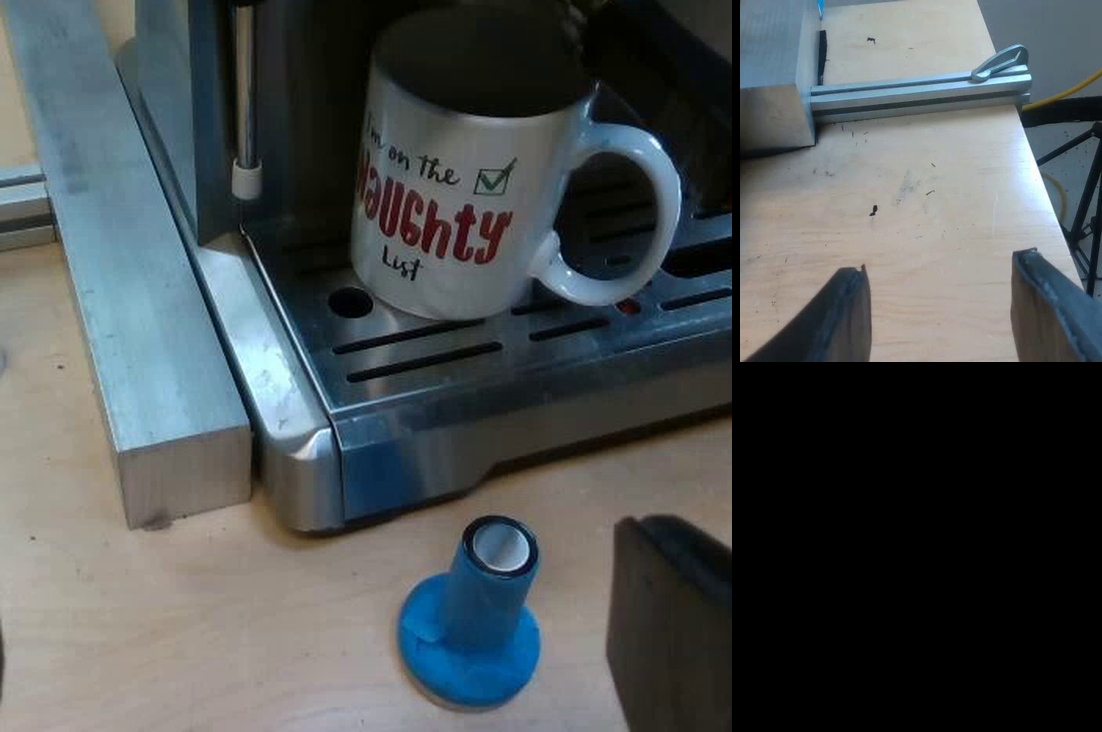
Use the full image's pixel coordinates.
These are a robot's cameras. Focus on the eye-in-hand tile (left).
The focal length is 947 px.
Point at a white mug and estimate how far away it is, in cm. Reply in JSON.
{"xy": [481, 191], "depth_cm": 33.5}
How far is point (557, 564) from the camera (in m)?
0.38
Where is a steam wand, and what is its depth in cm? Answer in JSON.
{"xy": [242, 97], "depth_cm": 36.7}
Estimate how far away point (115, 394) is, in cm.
36.2
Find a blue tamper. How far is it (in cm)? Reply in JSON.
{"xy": [475, 615], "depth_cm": 31.1}
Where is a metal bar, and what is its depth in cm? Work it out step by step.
Position in the image: (111, 261)
Edge pixels: (66, 254), (176, 227)
Size in the image = sqrt((176 - 66)^2 + (254 - 227)^2) = 113 px
Physical size ≈ 5.0 cm
Distance = focal length * physical size / size in the image = 947 * 5.0 / 113 = 41.9 cm
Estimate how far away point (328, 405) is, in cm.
35.2
